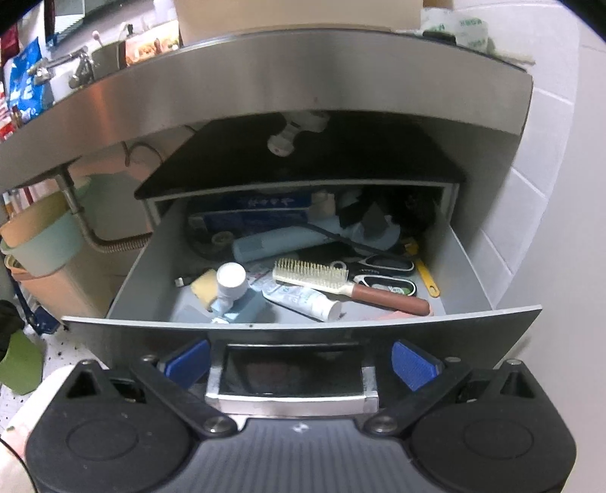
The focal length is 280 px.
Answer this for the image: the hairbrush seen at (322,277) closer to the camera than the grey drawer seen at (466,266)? No
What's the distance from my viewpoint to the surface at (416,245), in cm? I'd say 41.8 centimetres.
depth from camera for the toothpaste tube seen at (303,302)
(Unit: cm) I'd estimate 34.3 centimetres.
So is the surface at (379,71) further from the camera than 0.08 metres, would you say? Yes
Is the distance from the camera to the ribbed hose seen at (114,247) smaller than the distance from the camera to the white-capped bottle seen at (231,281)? No
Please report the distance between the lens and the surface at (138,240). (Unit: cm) The depth is 63.6 centimetres.
